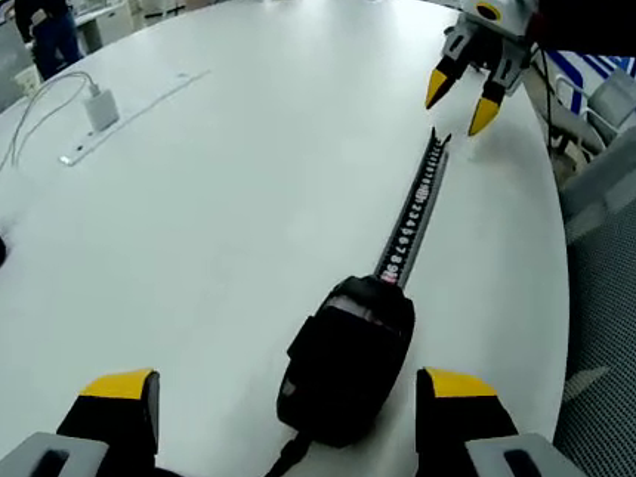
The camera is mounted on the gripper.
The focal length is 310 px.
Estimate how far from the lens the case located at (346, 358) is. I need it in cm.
11.4 cm
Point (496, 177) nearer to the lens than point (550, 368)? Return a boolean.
False
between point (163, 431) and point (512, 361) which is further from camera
Point (512, 361)
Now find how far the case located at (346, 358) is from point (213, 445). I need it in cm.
11.8 cm
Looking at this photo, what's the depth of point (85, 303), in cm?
20.7 cm
